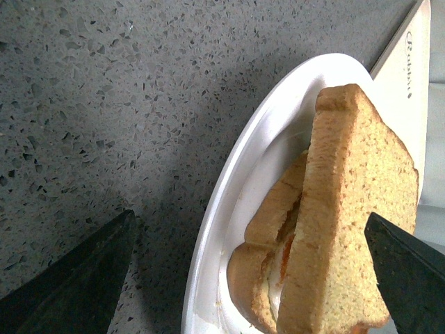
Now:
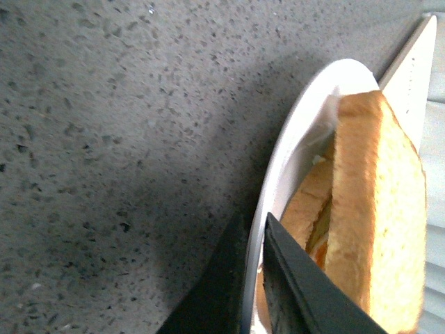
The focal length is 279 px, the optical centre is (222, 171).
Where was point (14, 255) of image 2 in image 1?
[27, 248]
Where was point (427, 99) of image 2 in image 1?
[429, 81]
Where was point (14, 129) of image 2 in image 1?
[19, 140]
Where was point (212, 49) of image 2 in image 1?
[191, 55]
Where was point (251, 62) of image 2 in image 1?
[231, 63]
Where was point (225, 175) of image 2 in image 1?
[217, 169]
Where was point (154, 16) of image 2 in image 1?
[133, 32]
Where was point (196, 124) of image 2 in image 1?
[183, 124]
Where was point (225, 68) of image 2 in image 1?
[206, 71]
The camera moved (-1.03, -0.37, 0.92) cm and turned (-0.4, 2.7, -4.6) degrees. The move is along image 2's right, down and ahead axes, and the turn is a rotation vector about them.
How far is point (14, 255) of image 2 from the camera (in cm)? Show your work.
Match in image 1: (27, 248)
Lens distortion: small
Corrected for the turn = (27, 248) rotated by (0.4, -2.7, 4.6) degrees = (1, 232)
Parallax in y = 232 - 255 = -23 px
Pixels from centre = 232 - 171 = 61 px
Depth = (focal length * move down - pixels from centre * move ahead) / parallax = (279 * (-0.37) - 61 * 0.92) / (-23) = (-103.23 - 56.12) / (-23) = -159.35 / (-23) = 6.9 cm
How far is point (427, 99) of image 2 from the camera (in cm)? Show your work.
Match in image 1: (429, 81)
Lens distortion: small
Corrected for the turn = (429, 81) rotated by (0.4, -2.7, 4.6) degrees = (416, 98)
Parallax in x = 416 - 427 = -11 px
Pixels from centre = 416 - 222 = 194 px
Depth = (focal length * move right - pixels from centre * move ahead) / parallax = (279 * (-1.03) - 194 * 0.92) / (-11) = (-287.37 - 178.48) / (-11) = -465.85 / (-11) = 42.4 cm
